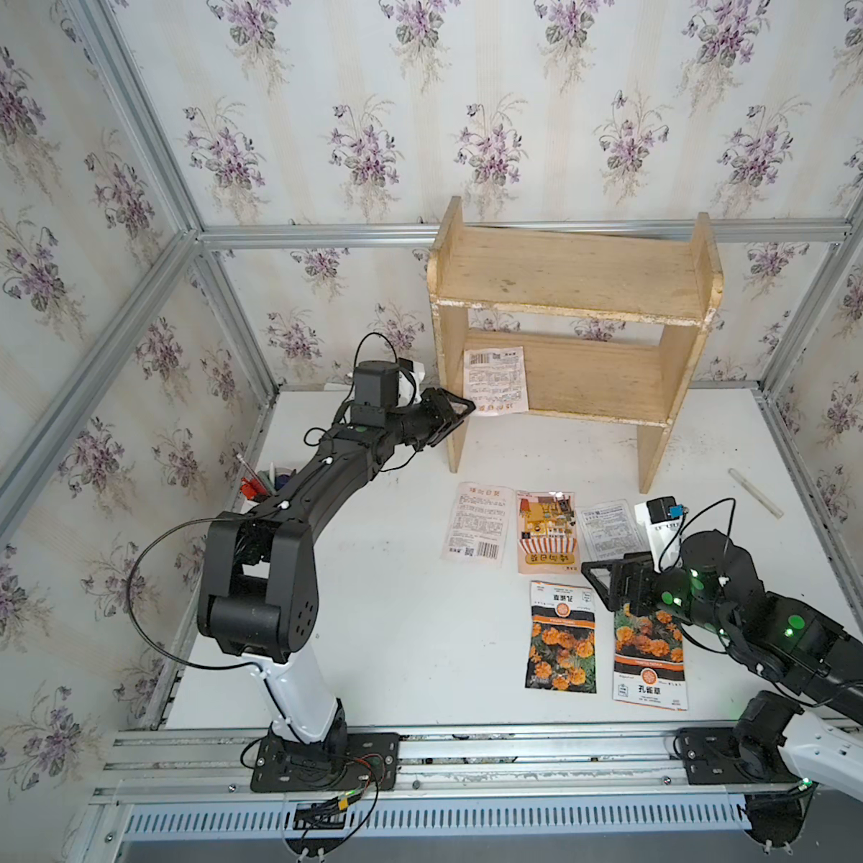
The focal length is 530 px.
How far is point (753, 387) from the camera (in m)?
1.268
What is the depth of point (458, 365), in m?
0.960
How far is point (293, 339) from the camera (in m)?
1.168
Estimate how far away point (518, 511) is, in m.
1.012
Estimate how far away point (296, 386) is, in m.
1.257
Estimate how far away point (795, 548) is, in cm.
97.0
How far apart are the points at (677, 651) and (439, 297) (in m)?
0.665
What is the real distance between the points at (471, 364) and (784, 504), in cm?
66.9
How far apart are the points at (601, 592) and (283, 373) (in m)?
0.913
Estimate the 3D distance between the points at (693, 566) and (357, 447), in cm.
41.4
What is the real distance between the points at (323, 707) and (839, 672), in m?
0.566
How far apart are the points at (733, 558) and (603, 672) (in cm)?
38.2
